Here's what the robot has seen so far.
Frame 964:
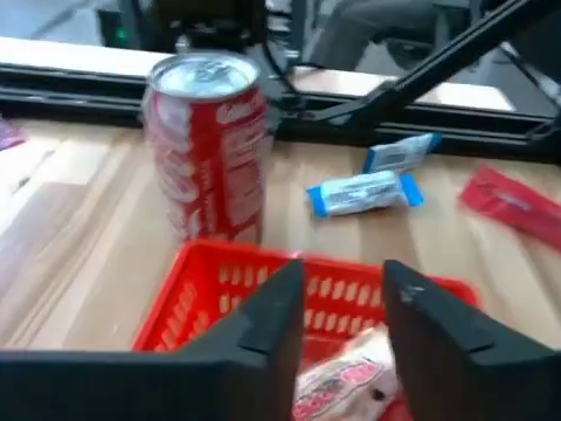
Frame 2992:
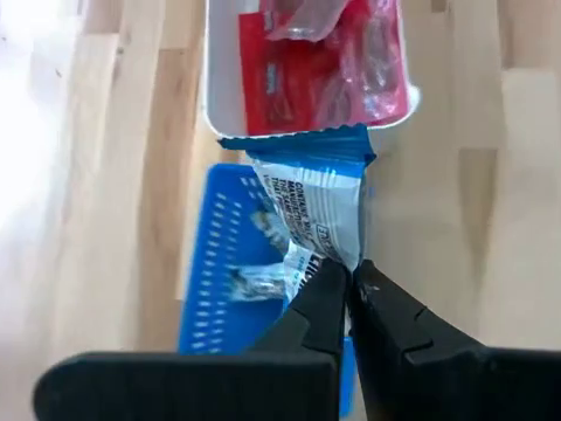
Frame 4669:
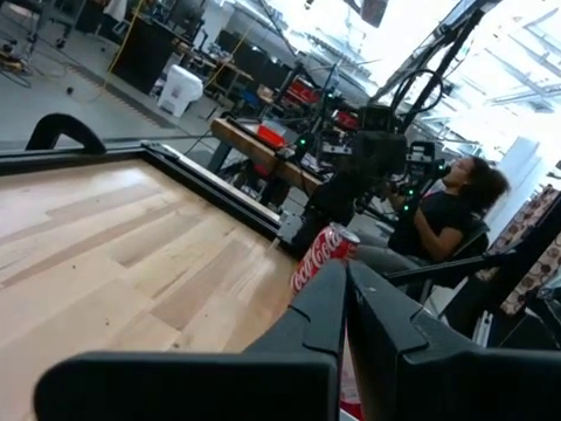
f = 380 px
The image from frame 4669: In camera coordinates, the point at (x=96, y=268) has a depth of 41cm.
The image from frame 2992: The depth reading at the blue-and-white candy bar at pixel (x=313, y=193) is 10cm.
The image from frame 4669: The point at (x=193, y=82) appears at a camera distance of 523cm.
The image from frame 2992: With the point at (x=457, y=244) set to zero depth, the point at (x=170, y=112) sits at 7cm.
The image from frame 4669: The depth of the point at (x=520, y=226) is 361cm.
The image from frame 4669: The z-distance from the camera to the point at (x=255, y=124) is 222cm.
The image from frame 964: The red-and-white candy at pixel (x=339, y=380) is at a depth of 18cm.
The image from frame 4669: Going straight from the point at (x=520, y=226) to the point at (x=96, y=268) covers 414cm.
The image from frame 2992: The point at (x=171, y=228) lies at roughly 33cm from the camera.
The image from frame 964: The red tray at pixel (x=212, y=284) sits 21cm from the camera.
